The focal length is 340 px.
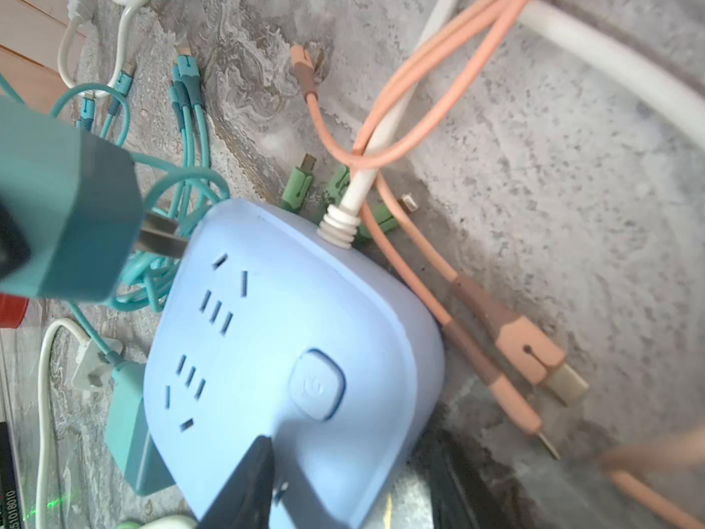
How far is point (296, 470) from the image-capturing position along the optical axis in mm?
89

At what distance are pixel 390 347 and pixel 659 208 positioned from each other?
2.77 inches

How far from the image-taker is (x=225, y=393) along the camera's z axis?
10.5cm

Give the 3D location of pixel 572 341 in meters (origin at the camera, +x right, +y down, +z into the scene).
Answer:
(0.056, 0.018, 0.087)

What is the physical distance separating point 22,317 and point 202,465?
0.381m

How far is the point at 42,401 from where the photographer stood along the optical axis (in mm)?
276

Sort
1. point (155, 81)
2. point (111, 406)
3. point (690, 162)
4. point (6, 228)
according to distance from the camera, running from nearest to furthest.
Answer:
point (6, 228) < point (690, 162) < point (111, 406) < point (155, 81)

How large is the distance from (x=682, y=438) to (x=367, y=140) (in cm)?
10.2

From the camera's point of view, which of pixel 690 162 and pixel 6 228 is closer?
pixel 6 228

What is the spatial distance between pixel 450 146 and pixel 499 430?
0.265 ft

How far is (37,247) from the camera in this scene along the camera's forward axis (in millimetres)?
62

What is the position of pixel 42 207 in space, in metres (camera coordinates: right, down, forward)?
(-0.056, -0.010, 0.060)

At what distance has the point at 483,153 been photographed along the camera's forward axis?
0.104 metres

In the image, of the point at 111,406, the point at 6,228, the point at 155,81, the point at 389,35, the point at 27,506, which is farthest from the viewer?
the point at 27,506

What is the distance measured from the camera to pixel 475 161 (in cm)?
10.5

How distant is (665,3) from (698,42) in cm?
1.3

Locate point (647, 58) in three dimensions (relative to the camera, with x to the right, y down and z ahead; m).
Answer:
(0.073, -0.047, 0.084)

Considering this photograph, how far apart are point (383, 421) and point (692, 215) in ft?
0.270

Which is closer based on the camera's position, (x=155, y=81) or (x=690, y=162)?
(x=690, y=162)

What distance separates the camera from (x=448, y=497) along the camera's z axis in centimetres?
7.9

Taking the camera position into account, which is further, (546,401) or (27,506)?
(27,506)

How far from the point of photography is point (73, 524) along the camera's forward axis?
0.235m

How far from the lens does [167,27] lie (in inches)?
8.98
